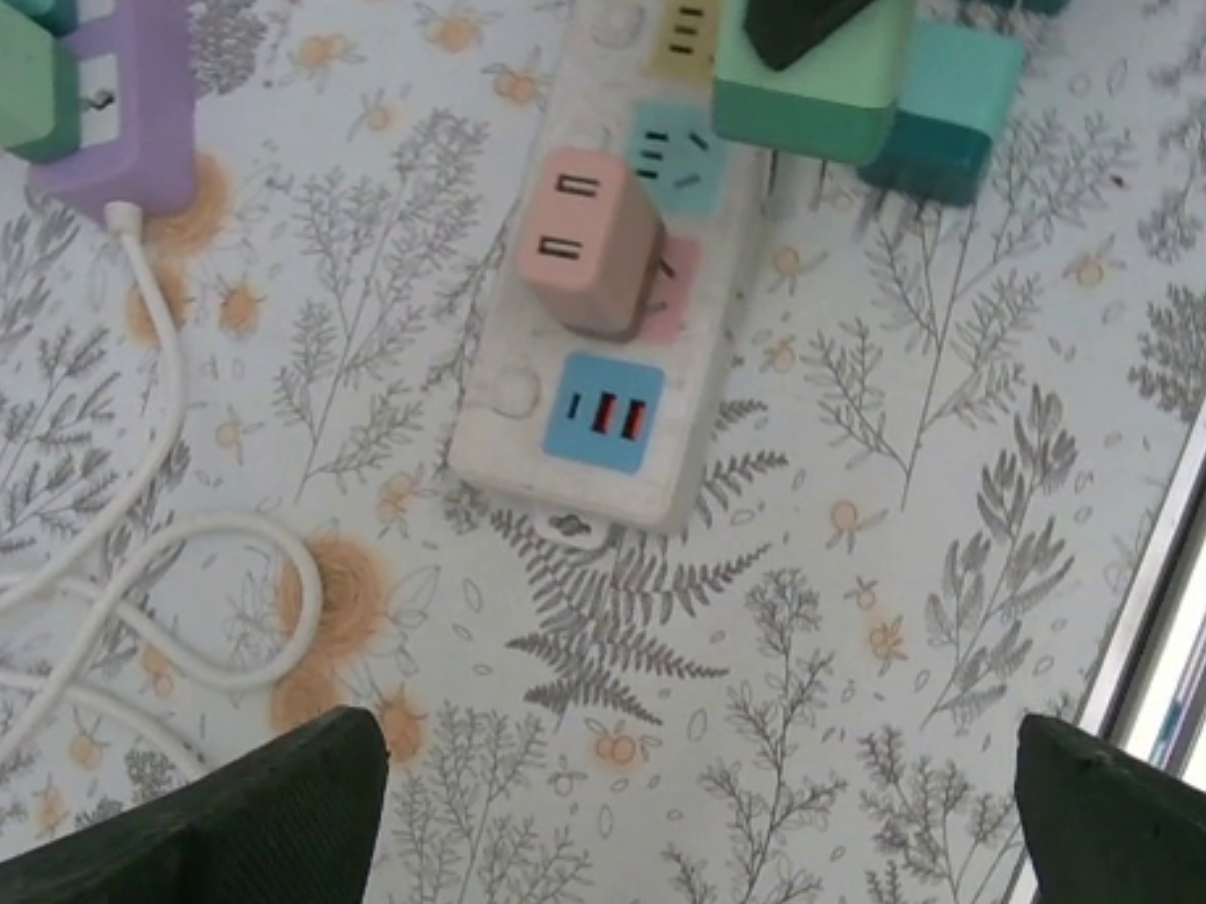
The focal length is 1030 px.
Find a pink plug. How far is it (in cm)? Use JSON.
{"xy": [595, 232], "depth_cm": 28.0}
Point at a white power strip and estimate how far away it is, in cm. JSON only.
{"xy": [634, 74], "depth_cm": 33.0}
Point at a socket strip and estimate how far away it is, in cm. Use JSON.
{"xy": [127, 43], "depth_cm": 38.0}
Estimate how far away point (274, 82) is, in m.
0.399
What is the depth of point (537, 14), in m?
0.374
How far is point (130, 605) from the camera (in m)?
0.390
